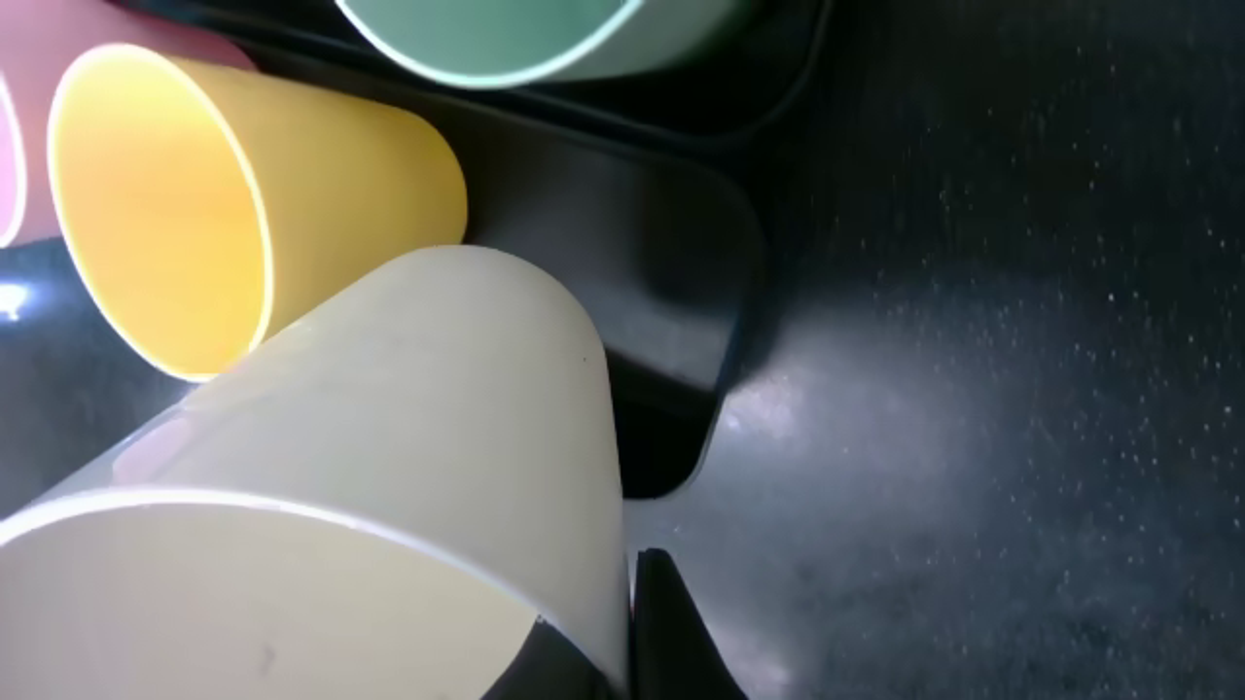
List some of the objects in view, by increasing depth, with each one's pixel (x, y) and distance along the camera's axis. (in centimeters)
black plastic tray: [711, 105], 17.0 cm
yellow plastic cup: [203, 210], 17.3 cm

